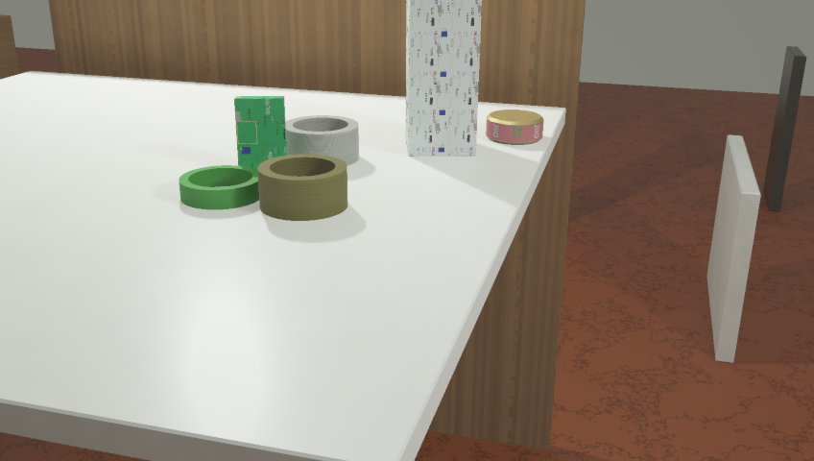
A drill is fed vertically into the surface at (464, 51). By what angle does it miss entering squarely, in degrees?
90
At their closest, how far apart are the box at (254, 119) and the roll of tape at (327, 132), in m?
0.017
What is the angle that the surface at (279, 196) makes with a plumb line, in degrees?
0
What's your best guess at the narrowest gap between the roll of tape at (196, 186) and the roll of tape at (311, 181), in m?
0.008
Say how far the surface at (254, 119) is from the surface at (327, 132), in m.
0.098
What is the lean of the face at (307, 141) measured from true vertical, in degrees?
0
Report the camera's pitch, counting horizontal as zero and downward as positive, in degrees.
21
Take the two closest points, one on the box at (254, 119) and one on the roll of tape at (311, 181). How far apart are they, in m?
0.080
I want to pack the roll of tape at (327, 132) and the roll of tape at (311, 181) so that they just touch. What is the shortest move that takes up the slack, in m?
0.092
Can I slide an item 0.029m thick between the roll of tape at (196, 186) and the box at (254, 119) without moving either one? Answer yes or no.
yes
